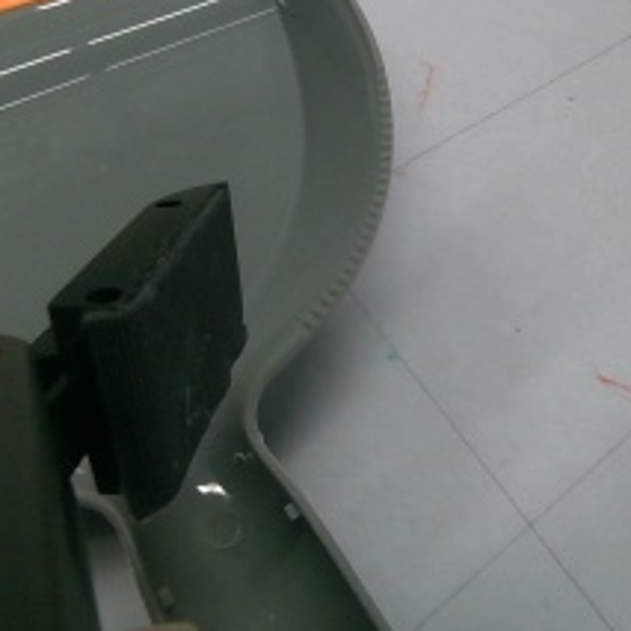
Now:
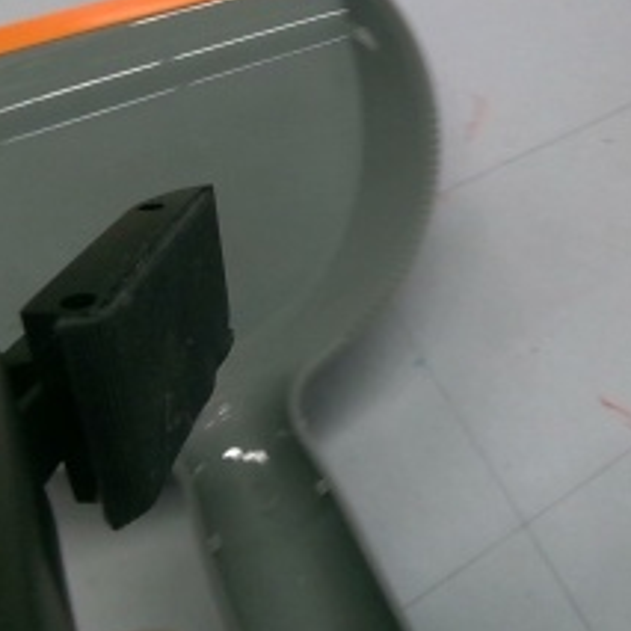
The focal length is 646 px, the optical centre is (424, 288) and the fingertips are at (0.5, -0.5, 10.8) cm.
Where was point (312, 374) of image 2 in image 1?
[268, 383]
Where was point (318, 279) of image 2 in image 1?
[267, 276]
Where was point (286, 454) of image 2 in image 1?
[249, 478]
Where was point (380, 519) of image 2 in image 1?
[364, 541]
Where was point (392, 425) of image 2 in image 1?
[368, 429]
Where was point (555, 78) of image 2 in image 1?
[507, 37]
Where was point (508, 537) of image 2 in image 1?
[513, 541]
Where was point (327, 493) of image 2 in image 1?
[298, 518]
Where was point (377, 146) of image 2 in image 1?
[321, 125]
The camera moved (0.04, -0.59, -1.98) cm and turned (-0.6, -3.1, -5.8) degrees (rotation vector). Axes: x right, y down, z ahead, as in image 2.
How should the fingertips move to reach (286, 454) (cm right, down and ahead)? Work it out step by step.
Match in image 1: (249, 478)
Lens distortion: small
Corrected for the turn = (249, 478) rotated by (0.6, 3.1, 5.8) degrees = (269, 452)
Shift in x = 269 - 286 = -17 px
Pixels from centre = 269 - 424 = -155 px
Depth = (focal length * move right - pixels from centre * move ahead) / shift = (646 * 0.04 - (-155) * (-1.98)) / (-17) = (25.84 - 306.9) / (-17) = -281.06 / (-17) = 16.5 cm
Right of the camera = (x - centre x) * depth / focal length = (286 - 424) * 16.5 / 646 = -3.5 cm
Down from the camera = (y - centre y) * depth / focal length = (454 - 288) * 16.5 / 646 = 4.2 cm
Offset = (right, down, depth) - fingertips = (-3.5, 4.2, 16.5) - (0.5, -0.5, 10.8) = (-4.0, 4.7, 5.7) cm
Between the fingers? no
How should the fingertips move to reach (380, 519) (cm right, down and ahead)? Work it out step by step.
Match in image 1: (364, 541)
Lens distortion: small
Corrected for the turn = (364, 541) rotated by (0.6, 3.1, 5.8) degrees = (375, 527)
Shift in y = 527 - 519 = 8 px, too small to triangulate
Depth ≈ 15.7 cm
Right of the camera = (x - centre x) * depth / focal length = (380 - 424) * 15.7 / 646 = -1.1 cm
Down from the camera = (y - centre y) * depth / focal length = (519 - 288) * 15.7 / 646 = 5.6 cm
Offset = (right, down, depth) - fingertips = (-1.1, 5.6, 15.7) - (0.5, -0.5, 10.8) = (-1.6, 6.1, 4.9) cm
Between the fingers? no
